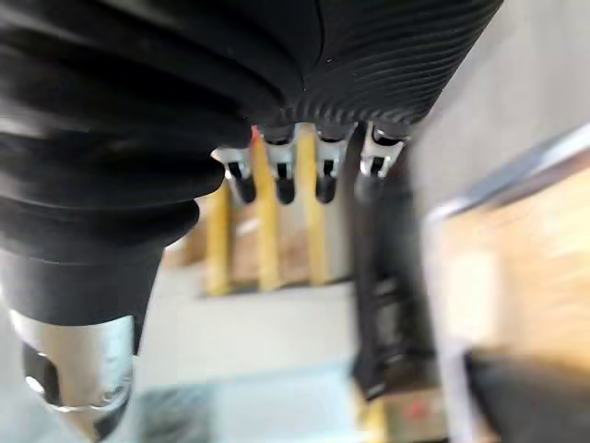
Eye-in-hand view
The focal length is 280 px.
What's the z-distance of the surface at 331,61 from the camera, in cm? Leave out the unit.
7.1
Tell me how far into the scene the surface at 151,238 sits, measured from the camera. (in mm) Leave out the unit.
79
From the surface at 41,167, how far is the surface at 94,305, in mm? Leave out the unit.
51
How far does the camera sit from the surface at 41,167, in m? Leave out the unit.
0.052
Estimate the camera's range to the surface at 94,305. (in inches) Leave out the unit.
3.4
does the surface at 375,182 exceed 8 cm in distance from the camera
yes
